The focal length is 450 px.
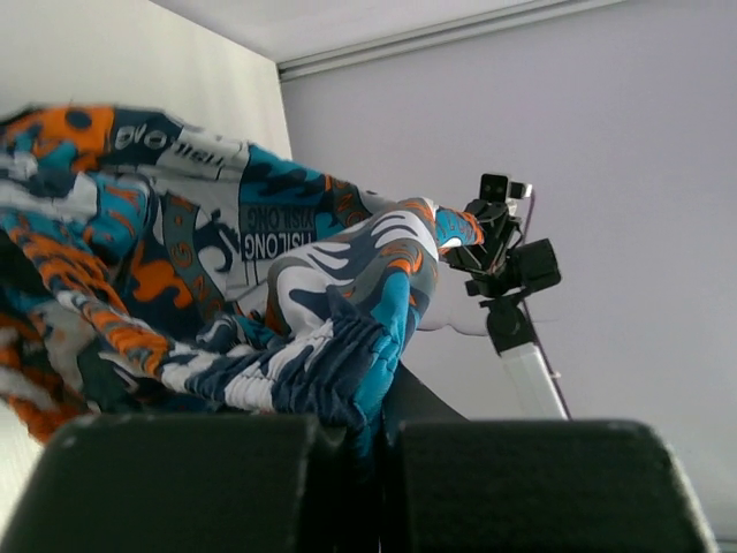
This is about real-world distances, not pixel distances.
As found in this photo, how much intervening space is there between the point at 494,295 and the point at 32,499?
65.7cm

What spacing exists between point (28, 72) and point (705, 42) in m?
0.912

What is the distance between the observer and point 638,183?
801 mm

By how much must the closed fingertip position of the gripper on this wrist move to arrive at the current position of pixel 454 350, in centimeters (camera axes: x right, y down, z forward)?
(17.7, 12.2, 81.9)

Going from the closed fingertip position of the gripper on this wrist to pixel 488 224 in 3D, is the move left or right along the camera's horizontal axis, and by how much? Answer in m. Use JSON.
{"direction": "right", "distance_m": 0.158}

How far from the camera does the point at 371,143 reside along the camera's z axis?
0.910m

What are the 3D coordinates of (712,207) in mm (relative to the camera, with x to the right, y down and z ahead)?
(585, -133, 780)

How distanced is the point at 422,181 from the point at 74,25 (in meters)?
0.610

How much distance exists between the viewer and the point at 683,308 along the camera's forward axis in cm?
83.1

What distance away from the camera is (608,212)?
82.5cm

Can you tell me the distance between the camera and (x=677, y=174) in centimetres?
78.1

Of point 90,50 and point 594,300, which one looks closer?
point 90,50

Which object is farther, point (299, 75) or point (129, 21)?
point (299, 75)

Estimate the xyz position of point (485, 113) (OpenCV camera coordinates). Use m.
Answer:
(0.211, -0.317, 0.842)

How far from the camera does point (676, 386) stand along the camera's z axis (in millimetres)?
870

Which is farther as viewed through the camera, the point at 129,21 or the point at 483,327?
the point at 483,327

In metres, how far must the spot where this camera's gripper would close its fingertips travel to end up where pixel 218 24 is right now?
0.654

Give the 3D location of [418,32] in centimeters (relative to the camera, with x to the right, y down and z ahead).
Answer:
(8.5, -45.3, 81.6)

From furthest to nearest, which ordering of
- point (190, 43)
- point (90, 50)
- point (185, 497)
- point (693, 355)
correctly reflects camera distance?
point (693, 355), point (190, 43), point (90, 50), point (185, 497)

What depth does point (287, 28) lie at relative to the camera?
27.43 inches

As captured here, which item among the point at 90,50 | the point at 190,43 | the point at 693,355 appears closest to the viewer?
the point at 90,50

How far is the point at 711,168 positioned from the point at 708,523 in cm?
70.1

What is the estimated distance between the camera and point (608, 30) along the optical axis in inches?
29.80

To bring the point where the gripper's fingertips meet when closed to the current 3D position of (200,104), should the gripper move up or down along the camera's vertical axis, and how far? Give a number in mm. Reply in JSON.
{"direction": "up", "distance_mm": 257}

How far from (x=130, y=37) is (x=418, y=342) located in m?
0.728

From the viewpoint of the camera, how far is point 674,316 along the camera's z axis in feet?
2.751

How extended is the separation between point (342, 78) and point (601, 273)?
62.2cm
